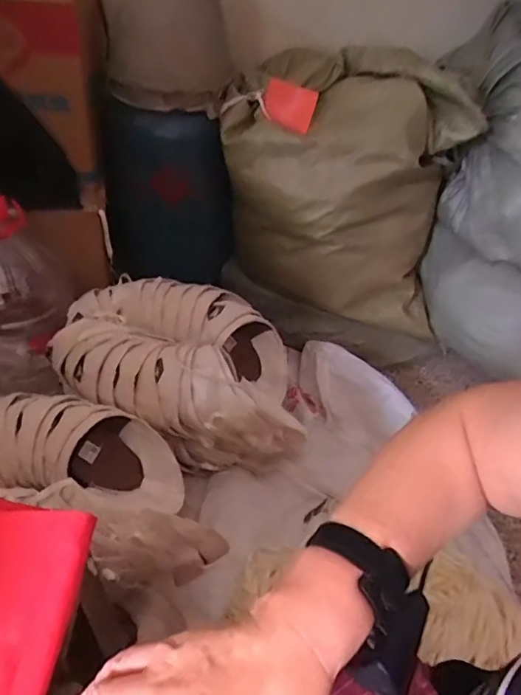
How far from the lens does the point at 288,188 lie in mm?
1090

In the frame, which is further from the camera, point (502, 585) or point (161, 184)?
point (161, 184)

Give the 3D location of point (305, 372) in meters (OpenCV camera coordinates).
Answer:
(0.105, 0.059, 1.211)

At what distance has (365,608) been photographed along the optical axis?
312mm

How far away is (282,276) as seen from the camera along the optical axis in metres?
1.201

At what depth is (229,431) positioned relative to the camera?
845 mm

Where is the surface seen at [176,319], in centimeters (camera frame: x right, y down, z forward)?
(-16.1, -5.3, 100.5)

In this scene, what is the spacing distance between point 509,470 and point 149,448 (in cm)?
59.6

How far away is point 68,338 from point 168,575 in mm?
419

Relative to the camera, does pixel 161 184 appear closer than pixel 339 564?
No

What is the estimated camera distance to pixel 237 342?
103.6 cm

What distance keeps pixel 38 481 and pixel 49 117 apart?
71.6 cm

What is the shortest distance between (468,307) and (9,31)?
3.464ft

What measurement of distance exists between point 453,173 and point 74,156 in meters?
0.856

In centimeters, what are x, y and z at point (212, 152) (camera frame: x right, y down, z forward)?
(-10.1, -40.9, 109.5)

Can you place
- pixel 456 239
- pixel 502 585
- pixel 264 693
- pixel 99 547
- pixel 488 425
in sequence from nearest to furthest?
pixel 264 693 → pixel 488 425 → pixel 99 547 → pixel 502 585 → pixel 456 239

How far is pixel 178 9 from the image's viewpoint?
91.9 cm

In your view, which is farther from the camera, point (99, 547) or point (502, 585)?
point (502, 585)

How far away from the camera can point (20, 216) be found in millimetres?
932

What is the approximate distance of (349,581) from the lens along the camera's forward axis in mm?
317

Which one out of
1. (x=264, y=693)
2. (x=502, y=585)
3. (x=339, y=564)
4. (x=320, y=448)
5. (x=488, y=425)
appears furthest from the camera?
(x=320, y=448)

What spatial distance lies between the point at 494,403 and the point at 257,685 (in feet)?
0.787

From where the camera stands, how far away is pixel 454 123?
105.8 centimetres
